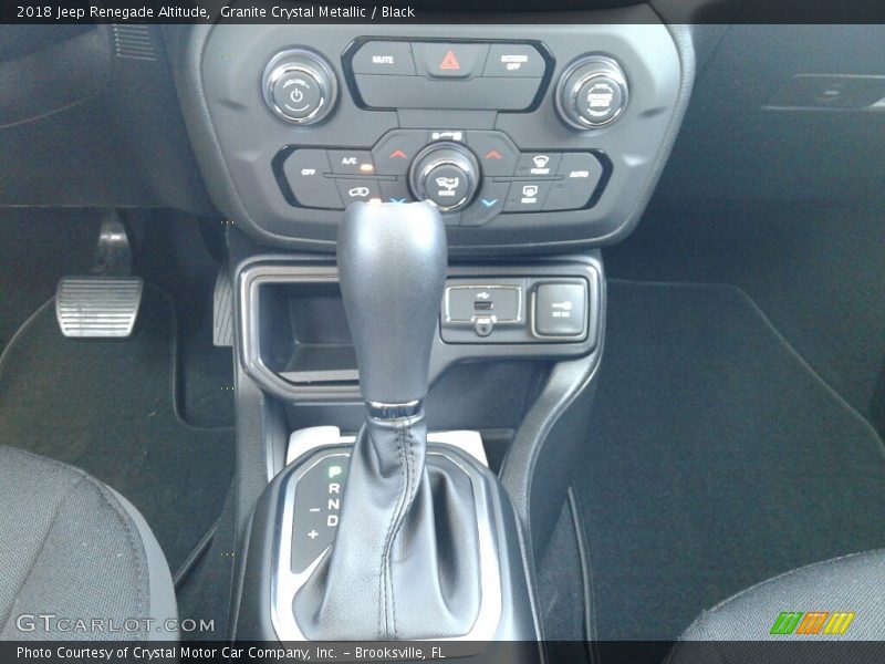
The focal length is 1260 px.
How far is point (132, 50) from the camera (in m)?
0.768
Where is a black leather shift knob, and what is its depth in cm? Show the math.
Pixel: (393, 293)
Opposite edges: (388, 203), (393, 402)
Apparent size = sqrt((393 - 388)^2 + (402 - 203)^2) = 199 px
Real size: about 9.4 cm
Distance = focal length * real size / apparent size = 1260 * 9.4 / 199 = 59.5 cm
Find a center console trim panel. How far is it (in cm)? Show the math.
Pixel: (440, 348)
Opposite edges: (238, 331), (600, 308)
Apparent size = sqrt((600 - 238)^2 + (331 - 308)^2) = 363 px
Real size: about 24.0 cm
Distance = focal length * real size / apparent size = 1260 * 24.0 / 363 = 83.3 cm
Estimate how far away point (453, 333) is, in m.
0.834
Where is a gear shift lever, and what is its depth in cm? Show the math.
Pixel: (389, 469)
Opposite edges: (393, 204), (396, 635)
Apparent size = sqrt((396 - 393)^2 + (635 - 204)^2) = 431 px
Real size: about 21.4 cm
Distance = focal length * real size / apparent size = 1260 * 21.4 / 431 = 62.6 cm
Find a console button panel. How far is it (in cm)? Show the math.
Pixel: (448, 73)
Opposite edges: (346, 66), (543, 75)
Apparent size = sqrt((543 - 346)^2 + (75 - 66)^2) = 197 px
Real size: about 11.0 cm
Distance = focal length * real size / apparent size = 1260 * 11.0 / 197 = 70.4 cm
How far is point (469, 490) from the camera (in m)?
0.715
